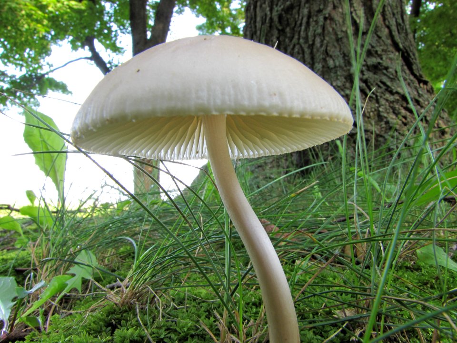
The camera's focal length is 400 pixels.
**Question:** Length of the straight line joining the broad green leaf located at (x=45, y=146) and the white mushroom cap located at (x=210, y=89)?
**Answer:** 180 mm.

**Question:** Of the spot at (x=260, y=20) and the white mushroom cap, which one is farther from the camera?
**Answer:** The spot at (x=260, y=20).

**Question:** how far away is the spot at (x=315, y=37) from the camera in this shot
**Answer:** 340 mm.

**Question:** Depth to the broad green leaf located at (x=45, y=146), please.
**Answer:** 262 mm.

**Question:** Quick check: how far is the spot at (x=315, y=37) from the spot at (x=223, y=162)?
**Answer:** 232 mm.

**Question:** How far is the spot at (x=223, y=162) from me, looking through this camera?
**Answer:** 152 mm.

